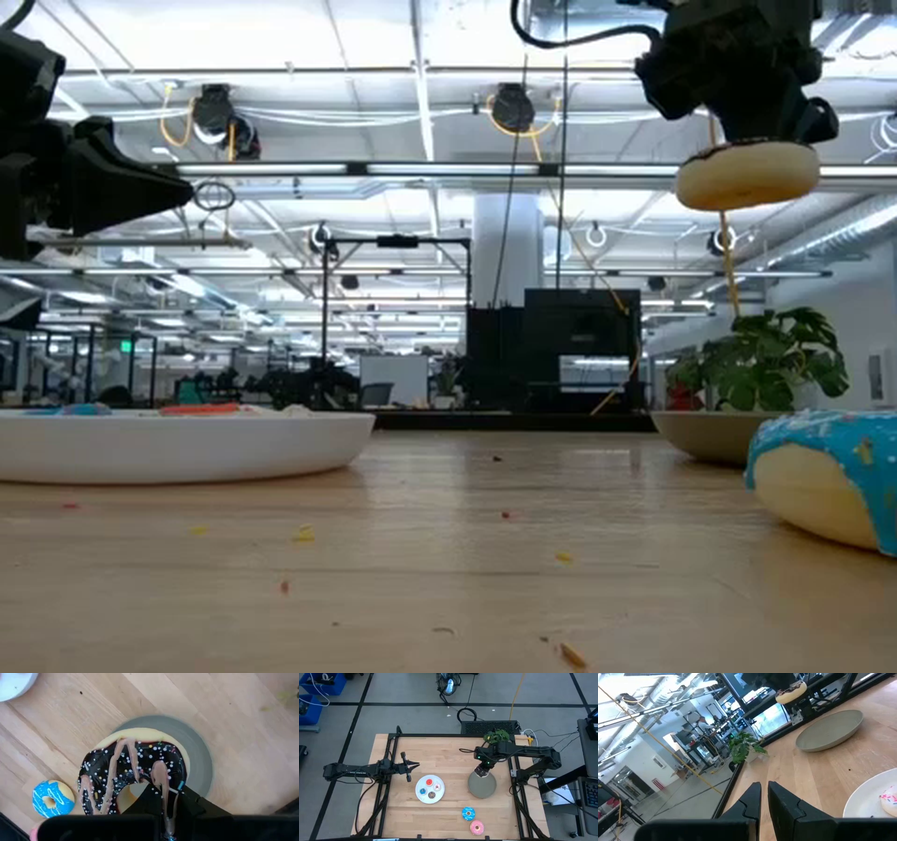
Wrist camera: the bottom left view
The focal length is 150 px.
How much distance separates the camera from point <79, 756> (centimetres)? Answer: 30.0 centimetres
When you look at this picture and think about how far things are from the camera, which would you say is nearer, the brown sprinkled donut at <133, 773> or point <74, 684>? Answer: the brown sprinkled donut at <133, 773>
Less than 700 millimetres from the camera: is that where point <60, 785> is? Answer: yes
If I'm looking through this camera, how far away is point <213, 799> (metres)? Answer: 0.285 metres
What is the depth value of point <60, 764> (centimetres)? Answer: 30.9 centimetres
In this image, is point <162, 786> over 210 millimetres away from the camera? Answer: no
